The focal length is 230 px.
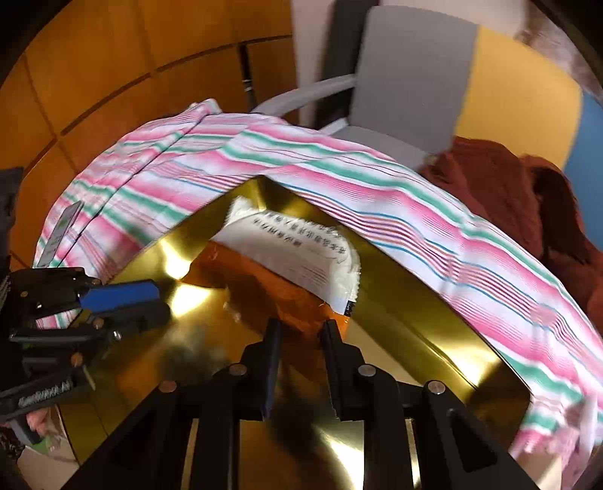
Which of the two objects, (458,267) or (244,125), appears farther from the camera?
(244,125)

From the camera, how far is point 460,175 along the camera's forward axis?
14.63 inches

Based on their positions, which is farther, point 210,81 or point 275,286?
point 210,81

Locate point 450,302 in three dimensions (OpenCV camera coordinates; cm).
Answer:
(12.6, 3.1, 16.3)

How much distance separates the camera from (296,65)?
0.91 meters

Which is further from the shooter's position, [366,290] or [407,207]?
[407,207]

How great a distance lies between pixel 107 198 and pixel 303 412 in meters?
0.43

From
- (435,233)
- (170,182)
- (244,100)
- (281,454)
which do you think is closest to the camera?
(281,454)

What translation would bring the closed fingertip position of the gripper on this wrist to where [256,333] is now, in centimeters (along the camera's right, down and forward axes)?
(-3.4, 1.4, 3.5)

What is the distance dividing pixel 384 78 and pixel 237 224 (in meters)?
0.77

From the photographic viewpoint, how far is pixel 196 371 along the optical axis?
0.491 ft

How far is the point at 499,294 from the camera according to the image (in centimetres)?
16.1

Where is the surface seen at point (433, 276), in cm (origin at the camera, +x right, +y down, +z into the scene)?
(11.5, 1.0, 17.6)

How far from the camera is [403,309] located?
14.4 cm

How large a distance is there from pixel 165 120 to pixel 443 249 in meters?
0.67

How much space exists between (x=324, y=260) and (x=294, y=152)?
0.22 m

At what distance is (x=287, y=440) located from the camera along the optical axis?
121 millimetres

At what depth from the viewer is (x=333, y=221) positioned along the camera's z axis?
0.15m

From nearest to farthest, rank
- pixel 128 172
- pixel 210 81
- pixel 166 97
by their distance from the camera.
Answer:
pixel 128 172 → pixel 166 97 → pixel 210 81

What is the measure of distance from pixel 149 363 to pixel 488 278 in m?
0.32

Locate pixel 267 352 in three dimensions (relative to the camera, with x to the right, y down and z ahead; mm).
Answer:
(-13, 35, 88)

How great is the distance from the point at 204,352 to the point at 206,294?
0.05 metres

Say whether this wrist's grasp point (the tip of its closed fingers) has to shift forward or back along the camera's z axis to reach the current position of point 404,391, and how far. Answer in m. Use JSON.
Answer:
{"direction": "back", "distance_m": 0.061}

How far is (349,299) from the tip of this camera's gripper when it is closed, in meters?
0.03

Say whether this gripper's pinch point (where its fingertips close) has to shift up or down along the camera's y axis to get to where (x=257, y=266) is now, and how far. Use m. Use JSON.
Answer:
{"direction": "up", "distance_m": 0.035}

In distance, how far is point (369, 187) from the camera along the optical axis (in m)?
0.23

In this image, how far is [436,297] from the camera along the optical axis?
114mm
